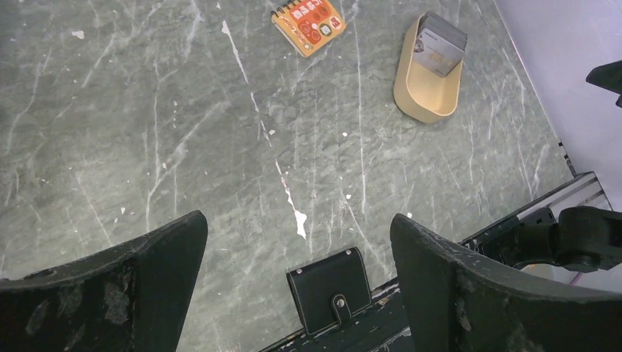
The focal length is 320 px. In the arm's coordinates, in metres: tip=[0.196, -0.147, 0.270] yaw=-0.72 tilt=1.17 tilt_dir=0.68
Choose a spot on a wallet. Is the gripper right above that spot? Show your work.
Wallet: at (329, 284)
Where the gripper would land: (228, 241)
Offset right in the picture: about 0.128 m
Offset up in the picture: about -0.052 m
Picture right, in the arm's axes = (cos(yaw), sin(yaw)) = (cos(-0.72), sin(-0.72)) = (0.752, -0.659)
Picture up, in the arm's axes = (-sin(yaw), cos(yaw)) = (0.659, 0.752)
Move = offset right * picture right + offset up * picture up = 0.128 * (0.752, -0.659) + (-0.052) * (0.659, 0.752) = (0.062, -0.123) m
Goal = tip + move = (0.196, -0.147) + (0.062, -0.123) = (0.258, -0.270) m
Distance to move = sqrt(0.062^2 + (-0.123)^2) = 0.138 m
Lined up (within 0.02 m)? 0.138 >= 0.02, so no
